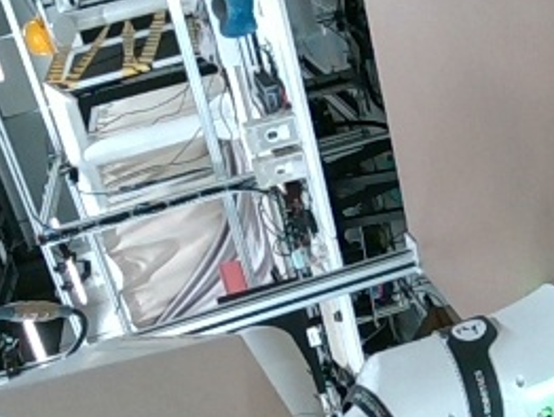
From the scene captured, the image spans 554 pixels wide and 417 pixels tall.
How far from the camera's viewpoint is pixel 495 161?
1.006 m

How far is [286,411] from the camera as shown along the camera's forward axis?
18.5 centimetres

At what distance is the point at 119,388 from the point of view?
154 mm

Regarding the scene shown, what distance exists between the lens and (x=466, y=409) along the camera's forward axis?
84.7 cm

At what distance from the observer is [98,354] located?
17.8cm

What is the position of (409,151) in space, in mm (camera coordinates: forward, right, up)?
(1418, 231, 98)

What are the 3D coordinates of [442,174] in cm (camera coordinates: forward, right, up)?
(124.6, 25.6, 5.1)

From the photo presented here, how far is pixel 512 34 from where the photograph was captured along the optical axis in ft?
2.793

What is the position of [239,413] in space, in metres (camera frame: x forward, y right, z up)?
(0.158, -0.007, -0.040)

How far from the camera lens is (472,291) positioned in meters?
1.257

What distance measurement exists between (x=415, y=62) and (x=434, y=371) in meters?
0.538

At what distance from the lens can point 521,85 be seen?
861mm

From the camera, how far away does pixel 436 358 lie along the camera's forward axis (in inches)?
34.16
